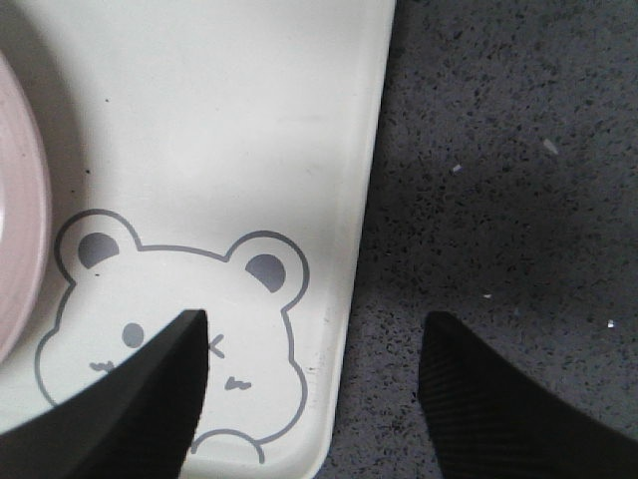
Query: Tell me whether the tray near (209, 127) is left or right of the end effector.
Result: left
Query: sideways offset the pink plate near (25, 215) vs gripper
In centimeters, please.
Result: left by 11.6
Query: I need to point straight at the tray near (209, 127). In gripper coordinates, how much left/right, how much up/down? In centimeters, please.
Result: left by 4.2, up by 3.8
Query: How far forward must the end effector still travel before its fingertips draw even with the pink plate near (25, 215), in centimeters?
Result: 8.4
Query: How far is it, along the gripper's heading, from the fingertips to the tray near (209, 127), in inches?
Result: 3.6
